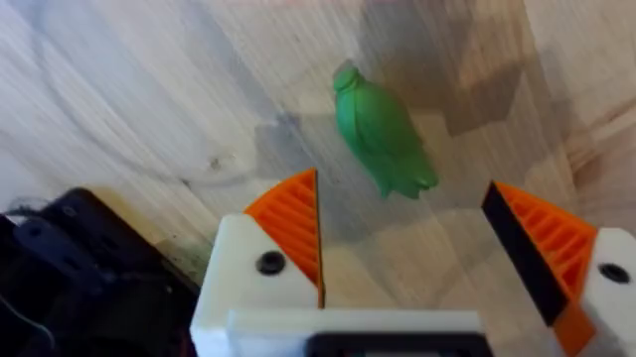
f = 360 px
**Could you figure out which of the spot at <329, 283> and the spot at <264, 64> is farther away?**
The spot at <329, 283>.

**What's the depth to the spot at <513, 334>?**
13.2 in.

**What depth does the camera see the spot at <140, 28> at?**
7.8 in.

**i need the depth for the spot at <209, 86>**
8.4 in.

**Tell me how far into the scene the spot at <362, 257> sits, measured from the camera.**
11.2 in.

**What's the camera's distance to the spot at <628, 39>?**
7.9 in.

